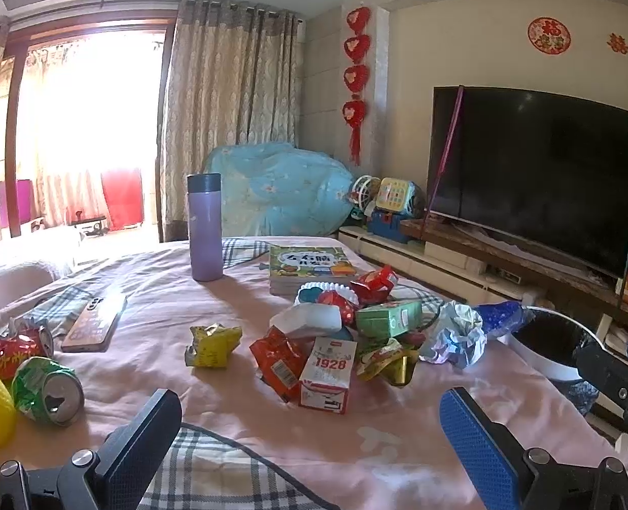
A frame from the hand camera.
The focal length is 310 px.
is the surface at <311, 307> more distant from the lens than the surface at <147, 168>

No

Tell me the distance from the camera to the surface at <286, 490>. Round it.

That's 19 cm.

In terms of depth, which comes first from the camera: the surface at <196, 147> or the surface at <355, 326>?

The surface at <355, 326> is closer to the camera.

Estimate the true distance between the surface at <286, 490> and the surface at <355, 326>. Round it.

~22 cm

